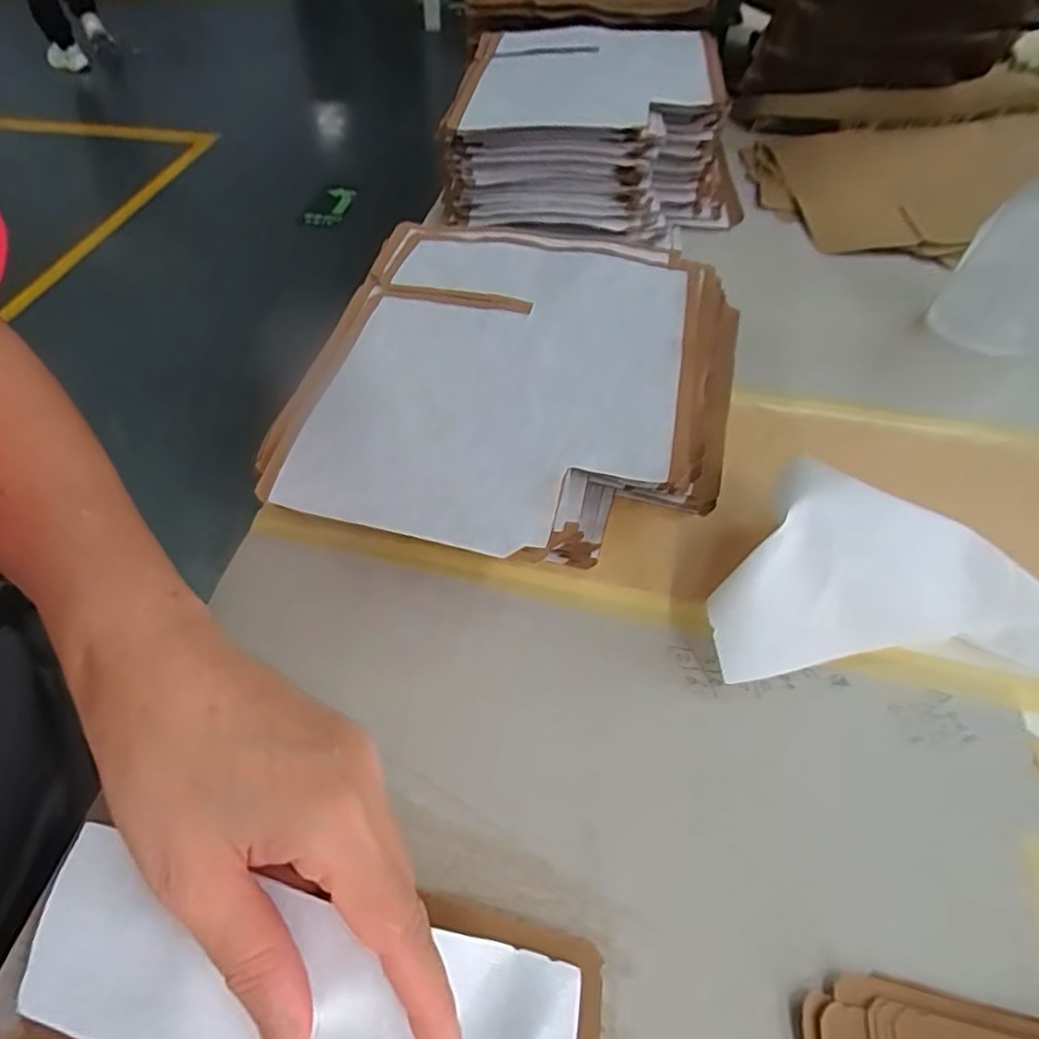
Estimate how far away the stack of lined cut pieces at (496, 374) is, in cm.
37.7
